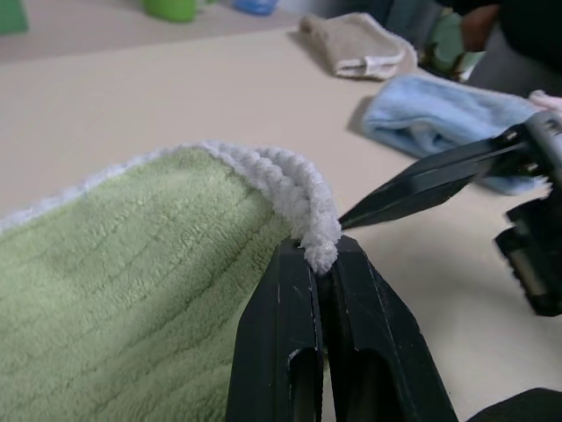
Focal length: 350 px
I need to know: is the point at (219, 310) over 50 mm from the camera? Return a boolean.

True

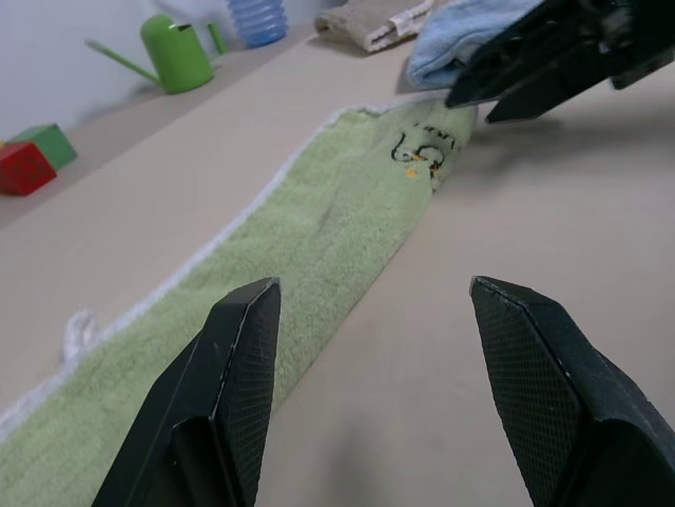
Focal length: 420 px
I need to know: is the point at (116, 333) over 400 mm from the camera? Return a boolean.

False

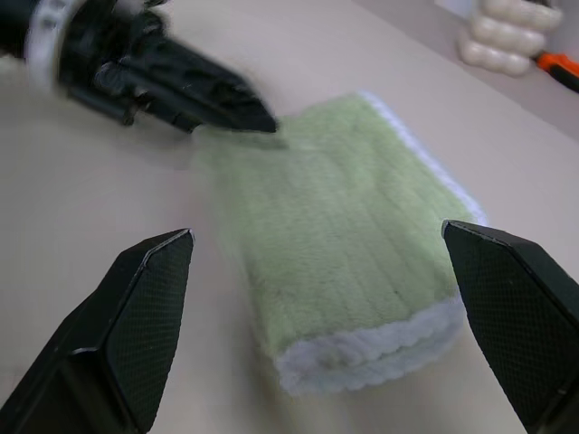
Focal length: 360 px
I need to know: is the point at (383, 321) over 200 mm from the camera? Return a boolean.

False

